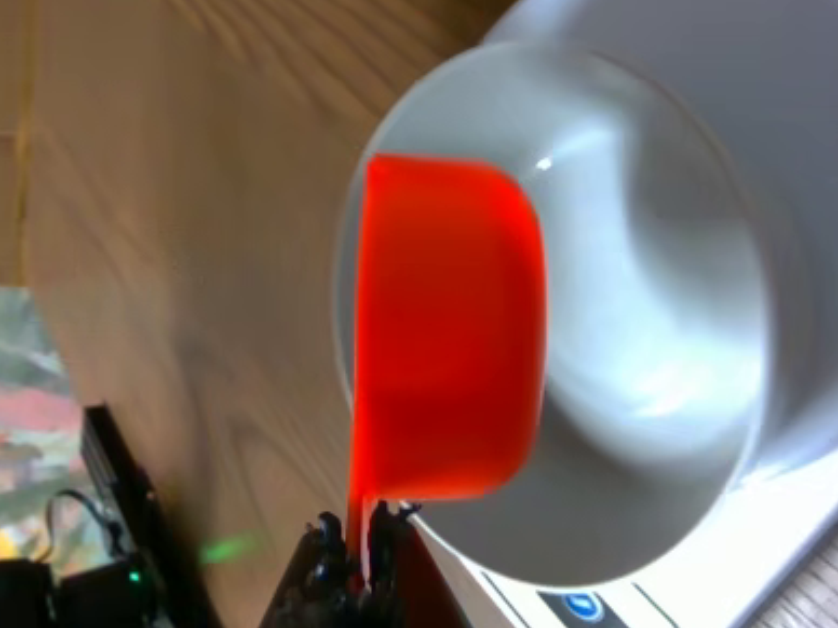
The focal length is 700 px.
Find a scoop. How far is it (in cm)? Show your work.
Pixel: (448, 277)
Endpoints: (444, 496), (456, 160)
Apparent size = sqrt((456 - 444)^2 + (496 - 160)^2) = 336 px
True size ≈ 5.5 cm
Distance from the camera = focal length * true size / apparent size = 700 * 5.5 / 336 = 11.5 cm
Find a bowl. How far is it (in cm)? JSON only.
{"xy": [545, 111], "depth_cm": 17.3}
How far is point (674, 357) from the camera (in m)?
0.166
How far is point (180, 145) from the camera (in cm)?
48.4
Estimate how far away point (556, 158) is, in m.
0.188
